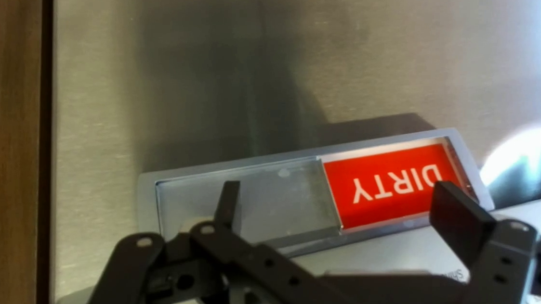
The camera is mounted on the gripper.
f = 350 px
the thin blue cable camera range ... Not in the image
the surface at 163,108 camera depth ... 0.194 m
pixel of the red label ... 390,183
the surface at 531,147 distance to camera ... 0.221 m
